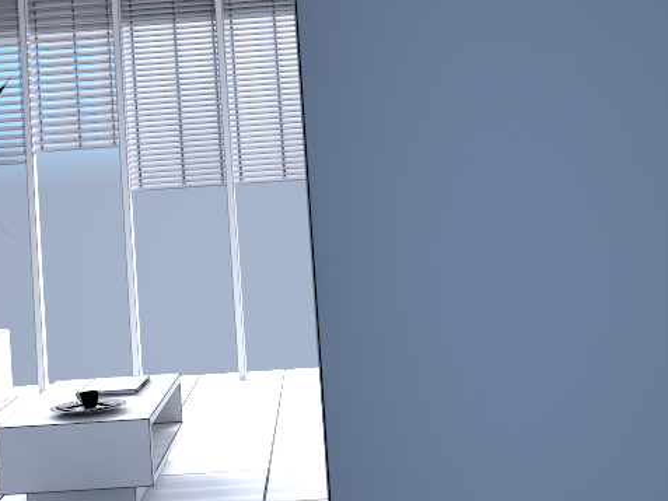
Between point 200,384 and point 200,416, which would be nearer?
point 200,416

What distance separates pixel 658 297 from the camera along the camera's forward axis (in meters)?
2.37

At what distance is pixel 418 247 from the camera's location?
7.72 ft

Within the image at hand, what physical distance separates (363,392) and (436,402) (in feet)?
0.45

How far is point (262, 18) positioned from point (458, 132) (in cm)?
644

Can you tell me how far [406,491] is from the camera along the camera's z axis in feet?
7.81

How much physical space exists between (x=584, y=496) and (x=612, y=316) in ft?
1.09

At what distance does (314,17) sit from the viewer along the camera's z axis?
2.33 meters

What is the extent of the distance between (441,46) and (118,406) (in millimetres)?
3480

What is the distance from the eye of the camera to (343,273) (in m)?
2.35

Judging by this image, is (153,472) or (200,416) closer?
(153,472)

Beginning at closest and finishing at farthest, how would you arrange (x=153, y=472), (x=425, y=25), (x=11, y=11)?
1. (x=425, y=25)
2. (x=153, y=472)
3. (x=11, y=11)

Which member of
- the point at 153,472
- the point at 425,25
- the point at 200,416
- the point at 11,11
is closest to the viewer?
the point at 425,25

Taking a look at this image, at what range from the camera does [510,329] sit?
7.76ft

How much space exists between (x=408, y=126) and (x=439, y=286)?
31cm

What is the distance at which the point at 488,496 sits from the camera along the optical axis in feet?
7.82

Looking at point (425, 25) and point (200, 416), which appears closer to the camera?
point (425, 25)

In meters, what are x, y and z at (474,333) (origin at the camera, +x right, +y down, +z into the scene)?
(0.26, 0.15, 2.37)

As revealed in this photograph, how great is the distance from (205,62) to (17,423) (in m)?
3.88

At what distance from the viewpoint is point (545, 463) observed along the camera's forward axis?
7.81 feet

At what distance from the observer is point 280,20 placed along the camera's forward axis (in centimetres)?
857

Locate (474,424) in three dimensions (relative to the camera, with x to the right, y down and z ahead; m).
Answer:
(0.26, 0.32, 2.37)

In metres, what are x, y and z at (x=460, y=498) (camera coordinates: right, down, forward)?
(0.23, 0.46, 2.38)
